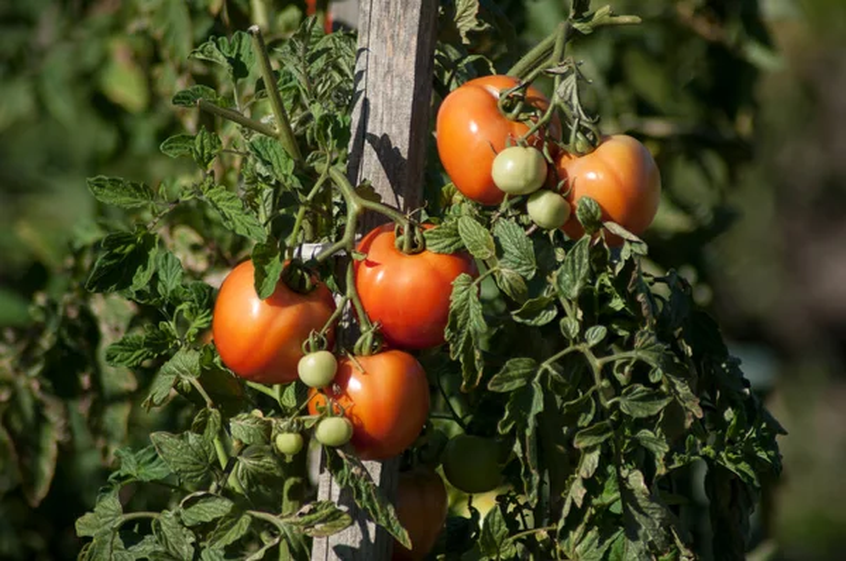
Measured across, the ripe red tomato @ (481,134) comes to 3 inches.
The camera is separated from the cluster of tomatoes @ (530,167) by 42 inches.
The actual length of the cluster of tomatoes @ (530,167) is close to 5 inches.
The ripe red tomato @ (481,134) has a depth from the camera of 43 inches.
